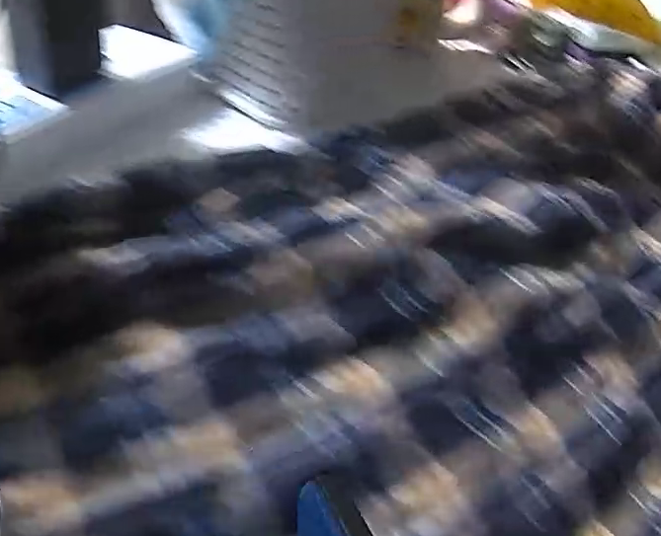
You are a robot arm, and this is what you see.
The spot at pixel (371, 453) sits 6 in from the camera.
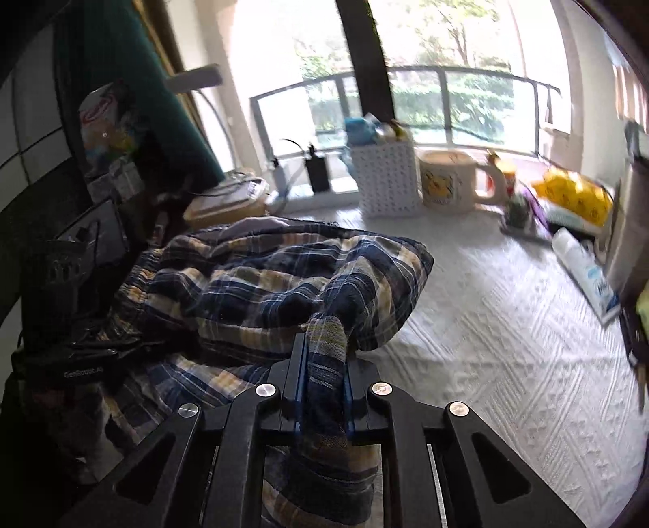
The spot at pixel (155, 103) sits 14 in from the camera.
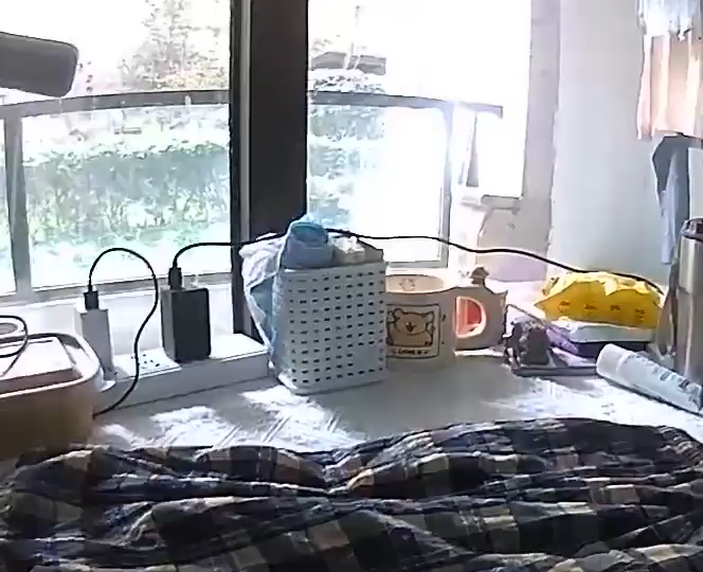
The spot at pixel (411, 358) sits 25 in from the camera.
